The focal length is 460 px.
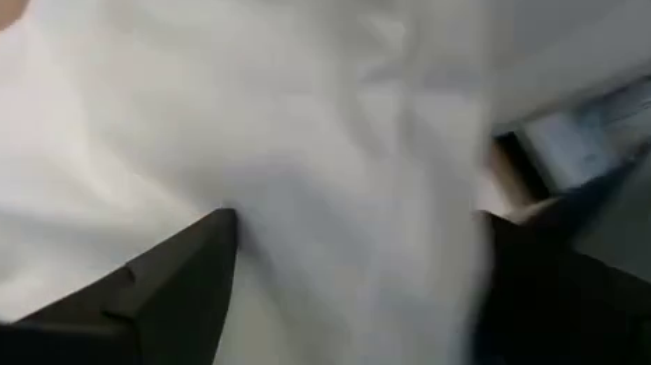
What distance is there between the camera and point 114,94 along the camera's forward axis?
12.3 centimetres

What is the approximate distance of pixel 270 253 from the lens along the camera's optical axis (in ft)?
0.359

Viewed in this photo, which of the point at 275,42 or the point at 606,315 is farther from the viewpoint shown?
the point at 275,42

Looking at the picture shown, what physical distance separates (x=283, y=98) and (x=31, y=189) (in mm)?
69

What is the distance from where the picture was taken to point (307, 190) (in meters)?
0.105

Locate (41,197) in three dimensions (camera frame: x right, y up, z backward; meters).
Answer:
(-0.073, -0.004, -0.114)

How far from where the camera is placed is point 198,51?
12.1 centimetres

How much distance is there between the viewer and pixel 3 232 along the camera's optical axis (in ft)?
0.371

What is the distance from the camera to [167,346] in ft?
0.221

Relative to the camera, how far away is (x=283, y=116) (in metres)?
0.111

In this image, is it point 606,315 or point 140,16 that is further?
point 140,16

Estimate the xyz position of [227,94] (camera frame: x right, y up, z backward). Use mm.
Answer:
(-25, 23, -117)

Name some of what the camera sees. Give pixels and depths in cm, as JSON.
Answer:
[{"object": "white cloth", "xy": [286, 118], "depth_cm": 11.1}]

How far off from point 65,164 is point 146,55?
1.45 inches

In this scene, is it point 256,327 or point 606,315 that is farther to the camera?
point 256,327

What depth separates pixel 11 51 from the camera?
131mm

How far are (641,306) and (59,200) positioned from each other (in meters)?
0.123

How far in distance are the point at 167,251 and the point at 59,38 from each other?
0.092 meters
